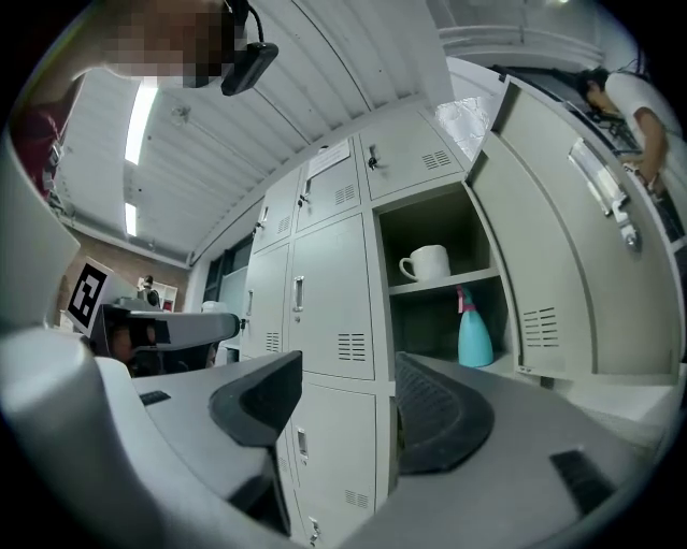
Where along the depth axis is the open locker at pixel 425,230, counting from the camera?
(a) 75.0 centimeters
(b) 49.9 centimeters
b
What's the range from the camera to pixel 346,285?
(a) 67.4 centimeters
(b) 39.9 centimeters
b
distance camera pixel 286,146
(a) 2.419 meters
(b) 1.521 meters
b
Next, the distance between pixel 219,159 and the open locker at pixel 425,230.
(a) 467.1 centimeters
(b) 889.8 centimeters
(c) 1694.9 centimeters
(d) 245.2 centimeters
d
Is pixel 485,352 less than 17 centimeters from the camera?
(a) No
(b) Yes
a
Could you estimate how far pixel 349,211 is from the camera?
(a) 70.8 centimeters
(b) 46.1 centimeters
b
